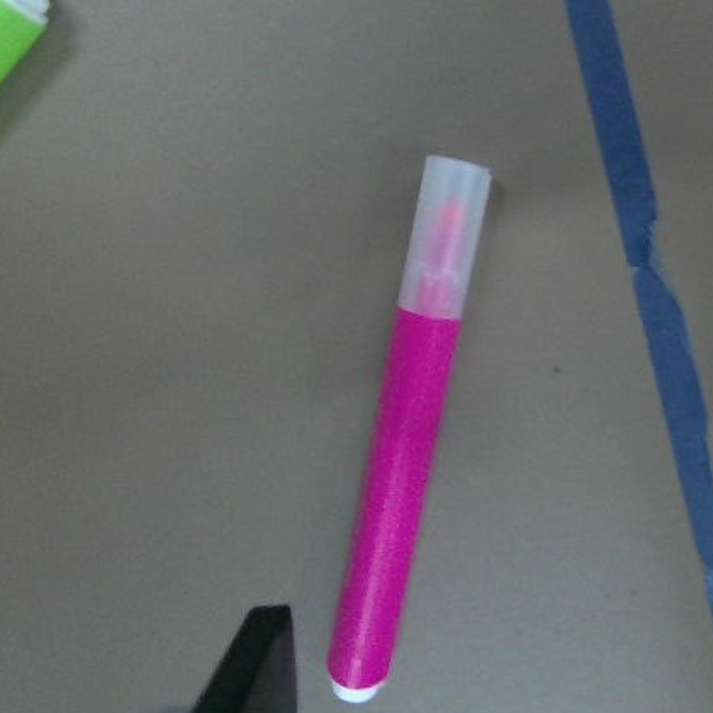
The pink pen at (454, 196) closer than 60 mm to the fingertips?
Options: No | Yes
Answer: No
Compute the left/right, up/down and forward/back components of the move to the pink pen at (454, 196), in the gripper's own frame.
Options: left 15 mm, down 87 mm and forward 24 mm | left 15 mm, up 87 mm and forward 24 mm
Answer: left 15 mm, up 87 mm and forward 24 mm
